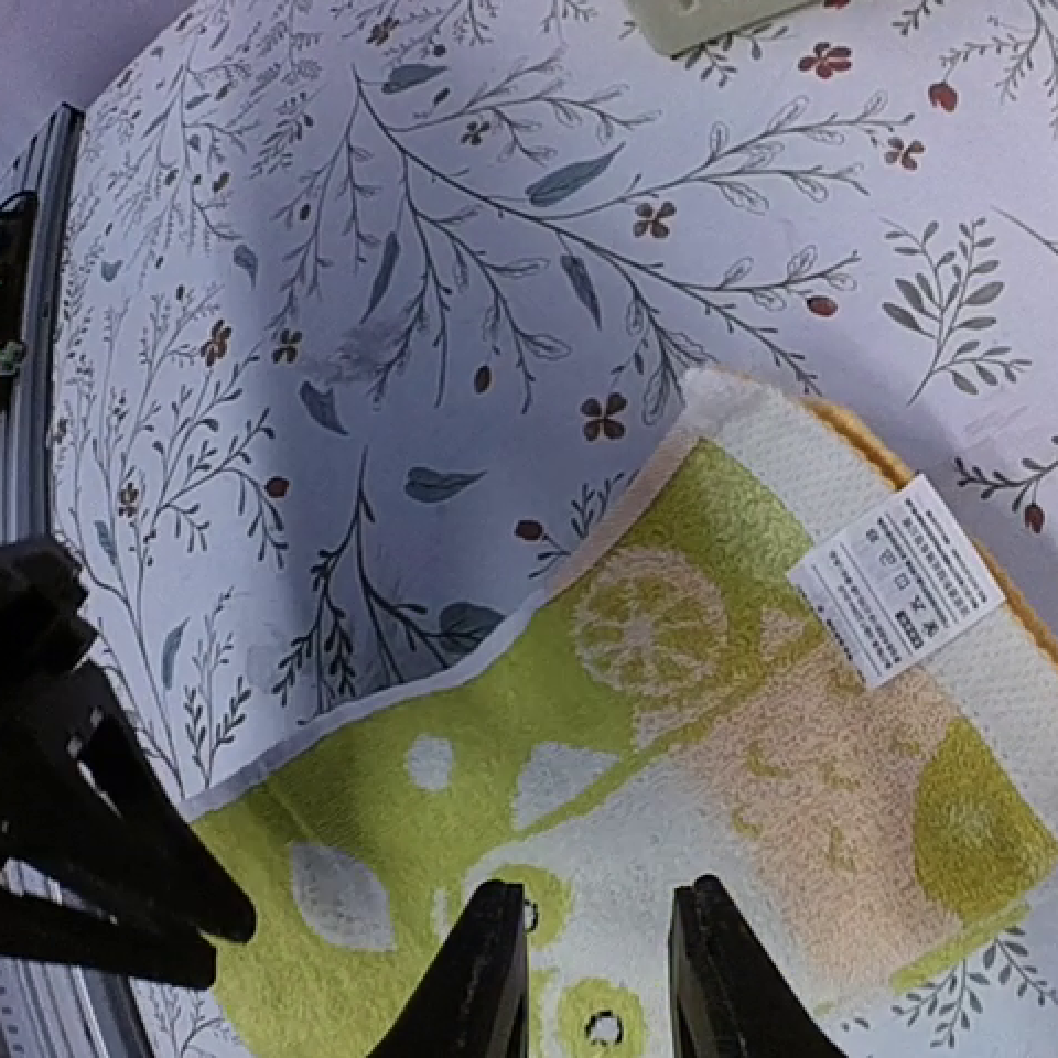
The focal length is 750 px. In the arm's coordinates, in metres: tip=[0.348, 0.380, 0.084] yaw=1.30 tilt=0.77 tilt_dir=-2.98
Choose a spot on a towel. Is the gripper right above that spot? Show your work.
Towel: pixel (664, 726)
Spot straight below the gripper: (710, 830)
Error right in the picture ≈ -0.009 m
Error up in the picture ≈ 0.024 m
Picture right, in the arm's axes = (cos(yaw), sin(yaw)) = (cos(1.30), sin(1.30)) = (0.267, 0.964)
Picture up, in the arm's axes = (-sin(yaw), cos(yaw)) = (-0.964, 0.267)
Move = error right * picture right + error up * picture up = -0.009 * (0.267, 0.964) + 0.024 * (-0.964, 0.267) = (-0.026, -0.002) m
Goal = tip + move = (0.348, 0.380) + (-0.026, -0.002) = (0.322, 0.378) m
Distance to move = sqrt((-0.026)^2 + (-0.002)^2) = 0.026 m
Lined up (within 0.02 m)? 0.026 >= 0.02, so no
